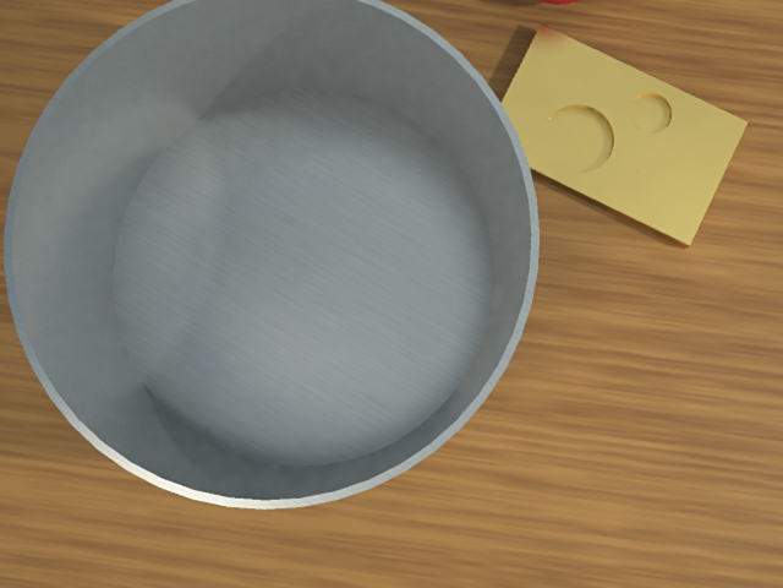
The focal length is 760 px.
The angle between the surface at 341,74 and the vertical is 1°.
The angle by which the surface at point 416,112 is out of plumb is 2°.
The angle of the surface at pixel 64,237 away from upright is 1°.
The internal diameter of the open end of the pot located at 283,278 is 20cm.
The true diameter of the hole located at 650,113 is 2cm.
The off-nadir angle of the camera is 7°.
